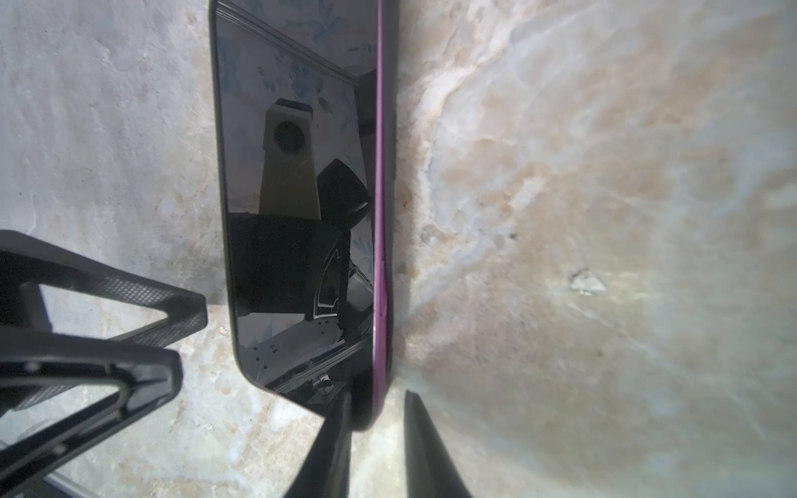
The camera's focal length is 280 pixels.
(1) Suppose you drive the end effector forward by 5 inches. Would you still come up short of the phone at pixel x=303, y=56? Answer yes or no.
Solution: no
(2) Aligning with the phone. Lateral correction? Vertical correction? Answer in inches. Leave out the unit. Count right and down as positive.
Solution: [-0.9, -3.9]
